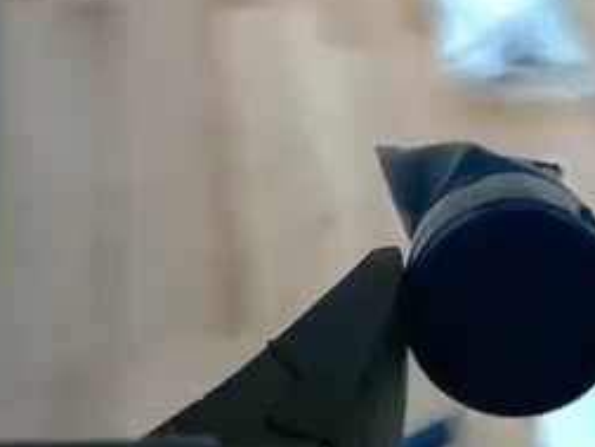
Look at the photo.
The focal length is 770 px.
From the camera, how far is the white fluffy packet @ (497, 8) (mm)?
Answer:
Roughly 354 mm
Tell me the distance from the viewpoint to the wooden table @ (218, 50). Give it in mm.
Answer:
Roughly 339 mm
What's the depth to the short black tube @ (506, 282) (mm)?
Answer:
Roughly 92 mm
Which of the two, the spot at pixel (506, 98) or the spot at pixel (388, 315), is further from the camera?
Answer:
The spot at pixel (506, 98)
Which is nearest the camera out of the spot at pixel (161, 192) and the spot at pixel (586, 5)?
Answer:
The spot at pixel (161, 192)
So how far is the wooden table @ (218, 50) from the short black tube @ (506, 282) (mm)?
Answer:
Roughly 267 mm
